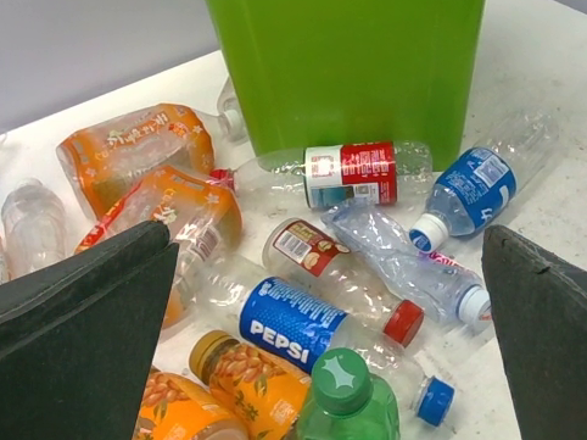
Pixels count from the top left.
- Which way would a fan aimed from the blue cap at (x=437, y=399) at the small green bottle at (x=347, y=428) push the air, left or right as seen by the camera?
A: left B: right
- A
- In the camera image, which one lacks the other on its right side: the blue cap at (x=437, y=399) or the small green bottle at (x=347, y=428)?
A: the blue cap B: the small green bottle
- A
